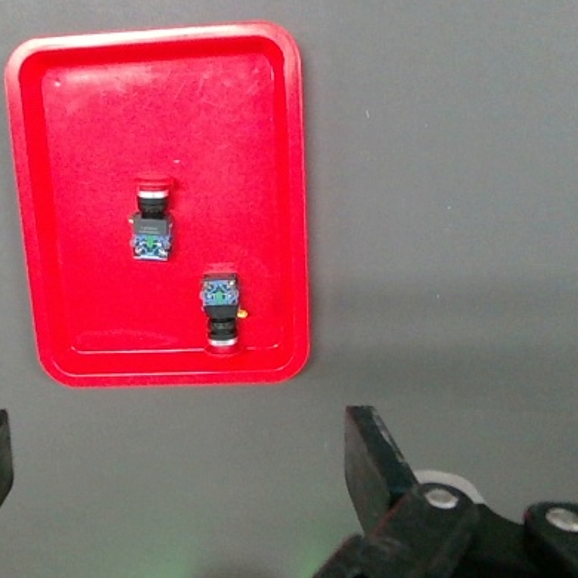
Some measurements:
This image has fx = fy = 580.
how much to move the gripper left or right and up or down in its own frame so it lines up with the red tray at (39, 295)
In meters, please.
left by 0.165, down by 0.039
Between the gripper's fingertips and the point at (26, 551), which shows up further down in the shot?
the point at (26, 551)
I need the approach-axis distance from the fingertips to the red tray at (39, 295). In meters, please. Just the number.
0.399
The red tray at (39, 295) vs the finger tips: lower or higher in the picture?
higher
